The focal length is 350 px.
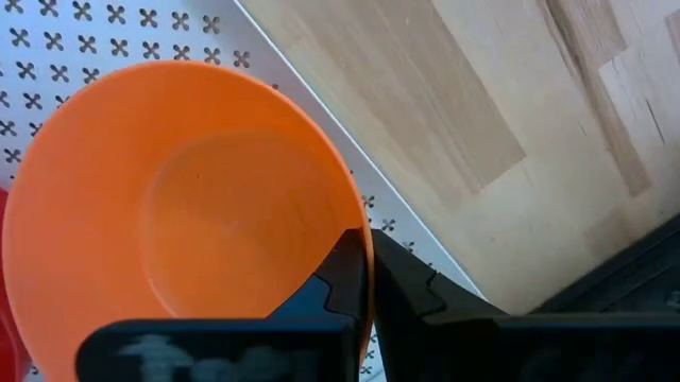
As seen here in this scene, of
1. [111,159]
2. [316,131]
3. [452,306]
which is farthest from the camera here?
[111,159]

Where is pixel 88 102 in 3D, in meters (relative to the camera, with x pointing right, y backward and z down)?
(-0.077, -0.105, -0.027)

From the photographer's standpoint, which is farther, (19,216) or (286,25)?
(286,25)

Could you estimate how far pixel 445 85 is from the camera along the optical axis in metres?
0.146

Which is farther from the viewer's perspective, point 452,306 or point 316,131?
point 316,131

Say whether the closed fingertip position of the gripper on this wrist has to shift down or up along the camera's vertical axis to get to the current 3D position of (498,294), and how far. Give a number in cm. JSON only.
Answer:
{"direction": "down", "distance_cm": 3.9}

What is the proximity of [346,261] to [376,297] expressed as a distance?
0.054ft

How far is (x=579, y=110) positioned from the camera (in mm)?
155

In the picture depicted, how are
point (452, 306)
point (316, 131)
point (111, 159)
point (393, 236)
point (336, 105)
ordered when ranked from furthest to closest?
point (393, 236) → point (336, 105) → point (111, 159) → point (316, 131) → point (452, 306)

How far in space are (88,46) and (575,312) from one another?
25.4cm

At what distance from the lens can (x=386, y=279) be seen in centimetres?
8.1

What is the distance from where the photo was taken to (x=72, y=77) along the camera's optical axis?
13.0 cm

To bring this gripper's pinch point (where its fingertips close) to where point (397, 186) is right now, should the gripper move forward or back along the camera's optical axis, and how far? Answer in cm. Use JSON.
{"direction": "forward", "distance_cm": 5.1}

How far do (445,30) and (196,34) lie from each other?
0.319 feet

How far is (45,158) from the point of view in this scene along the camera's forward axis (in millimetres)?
107

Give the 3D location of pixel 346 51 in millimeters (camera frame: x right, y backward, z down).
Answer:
(3, -138, -55)

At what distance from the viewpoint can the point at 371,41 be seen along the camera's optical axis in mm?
138

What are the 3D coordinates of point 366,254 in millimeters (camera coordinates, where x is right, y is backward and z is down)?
(7, -89, 17)

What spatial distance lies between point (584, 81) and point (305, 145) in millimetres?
127

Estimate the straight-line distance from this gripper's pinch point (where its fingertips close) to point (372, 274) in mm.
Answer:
19

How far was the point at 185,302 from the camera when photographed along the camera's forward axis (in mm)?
141

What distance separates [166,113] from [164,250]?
0.187 ft

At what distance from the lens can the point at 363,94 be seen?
145 millimetres

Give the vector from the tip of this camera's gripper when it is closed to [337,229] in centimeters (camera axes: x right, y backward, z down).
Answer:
(-1.1, -1.8, -0.4)

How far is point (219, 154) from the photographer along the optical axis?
0.131 m

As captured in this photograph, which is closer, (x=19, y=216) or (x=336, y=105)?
(x=19, y=216)

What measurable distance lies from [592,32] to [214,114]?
0.157m
